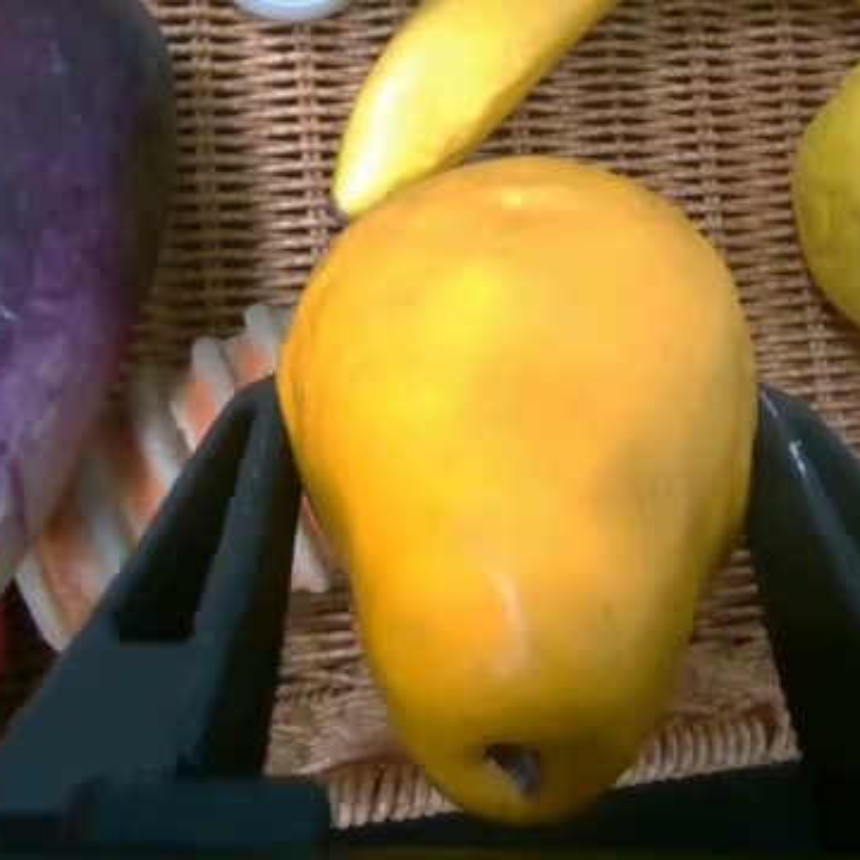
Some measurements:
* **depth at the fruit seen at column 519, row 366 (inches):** 3.3
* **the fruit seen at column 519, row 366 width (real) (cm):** 5.6
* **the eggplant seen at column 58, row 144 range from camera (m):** 0.147
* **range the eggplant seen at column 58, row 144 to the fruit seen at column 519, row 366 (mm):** 115
